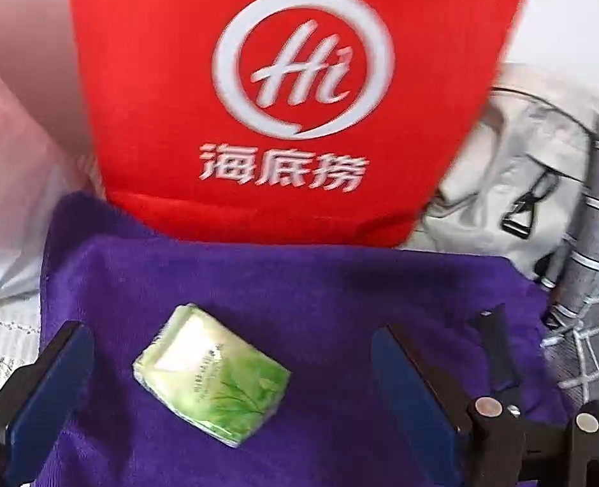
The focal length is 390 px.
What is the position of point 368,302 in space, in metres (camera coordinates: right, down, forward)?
(0.051, 0.043, 0.283)

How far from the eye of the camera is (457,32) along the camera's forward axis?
0.544 ft

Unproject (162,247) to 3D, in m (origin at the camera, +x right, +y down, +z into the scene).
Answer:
(-0.086, 0.003, 0.237)

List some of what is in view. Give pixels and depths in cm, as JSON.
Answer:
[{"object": "purple towel", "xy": [273, 466], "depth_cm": 20.4}, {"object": "red paper bag", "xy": [292, 33], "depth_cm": 15.9}, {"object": "small green tissue pack", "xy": [212, 377], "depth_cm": 20.5}]

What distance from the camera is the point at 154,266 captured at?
0.765 ft

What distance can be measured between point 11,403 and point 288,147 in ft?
0.603

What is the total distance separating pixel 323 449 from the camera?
0.218 metres

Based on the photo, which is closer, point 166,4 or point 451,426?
point 451,426

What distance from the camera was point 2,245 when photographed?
0.181 metres

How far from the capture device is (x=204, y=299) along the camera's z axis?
0.244 meters

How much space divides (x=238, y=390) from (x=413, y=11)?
214mm

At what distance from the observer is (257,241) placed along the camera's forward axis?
0.889 feet

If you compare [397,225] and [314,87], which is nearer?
[314,87]

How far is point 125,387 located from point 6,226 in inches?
4.67

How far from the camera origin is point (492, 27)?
0.164 meters

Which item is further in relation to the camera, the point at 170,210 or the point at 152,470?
the point at 170,210

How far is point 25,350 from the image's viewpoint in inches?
7.97

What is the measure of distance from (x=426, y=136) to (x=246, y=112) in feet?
0.351
